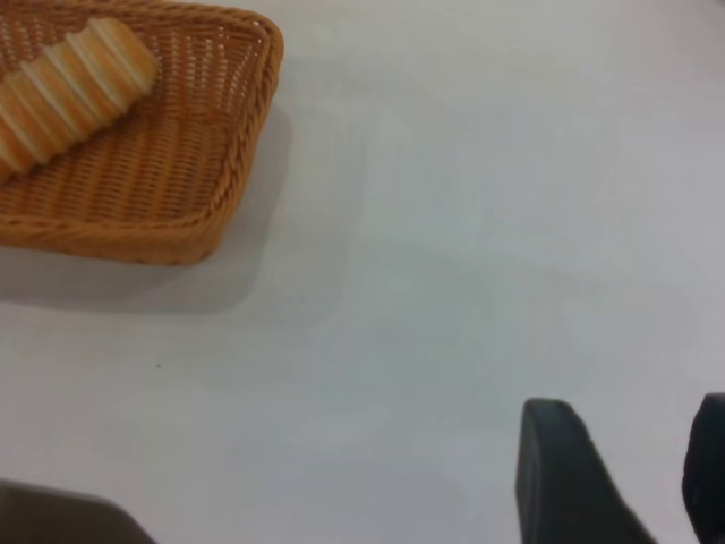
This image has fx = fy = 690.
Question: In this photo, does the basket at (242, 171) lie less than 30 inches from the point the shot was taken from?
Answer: Yes

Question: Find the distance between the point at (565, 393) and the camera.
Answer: Roughly 17.9 inches

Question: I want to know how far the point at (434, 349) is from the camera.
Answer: Roughly 18.3 inches

